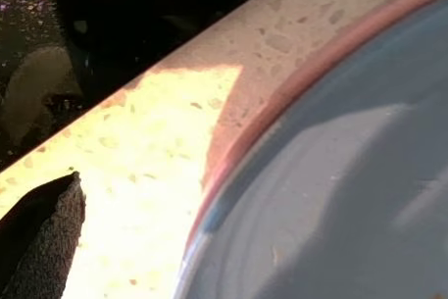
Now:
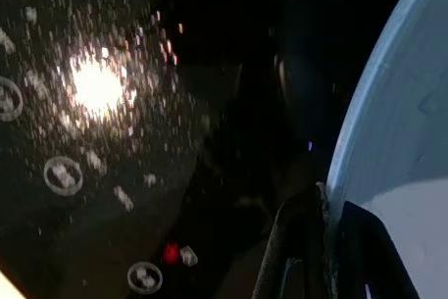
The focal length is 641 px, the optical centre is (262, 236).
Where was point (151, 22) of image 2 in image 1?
out of view
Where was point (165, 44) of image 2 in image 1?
out of view
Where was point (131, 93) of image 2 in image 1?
out of view
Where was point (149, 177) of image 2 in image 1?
out of view
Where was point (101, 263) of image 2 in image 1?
out of view
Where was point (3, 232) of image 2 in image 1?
out of view
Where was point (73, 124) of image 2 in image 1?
out of view
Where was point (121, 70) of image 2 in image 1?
out of view
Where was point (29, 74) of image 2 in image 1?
out of view
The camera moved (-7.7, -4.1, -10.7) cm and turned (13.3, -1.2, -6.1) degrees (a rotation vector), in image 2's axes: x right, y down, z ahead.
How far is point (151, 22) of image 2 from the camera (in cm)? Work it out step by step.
Same point in image 1: out of view, so can't triangulate
Depth: about 18.7 cm
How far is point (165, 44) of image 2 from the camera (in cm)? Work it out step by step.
Same point in image 1: out of view, so can't triangulate
Depth: about 19.1 cm
